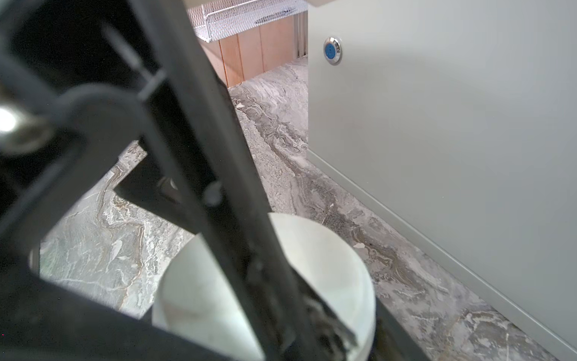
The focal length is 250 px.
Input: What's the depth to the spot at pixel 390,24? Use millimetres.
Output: about 214 millimetres
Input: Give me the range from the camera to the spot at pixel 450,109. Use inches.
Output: about 8.3 inches
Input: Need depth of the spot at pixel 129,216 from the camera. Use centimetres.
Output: about 35.4 centimetres
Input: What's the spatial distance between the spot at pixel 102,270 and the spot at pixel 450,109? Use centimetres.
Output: about 39.8 centimetres
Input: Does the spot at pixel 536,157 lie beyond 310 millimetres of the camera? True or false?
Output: false
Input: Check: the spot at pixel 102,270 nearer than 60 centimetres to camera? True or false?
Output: true
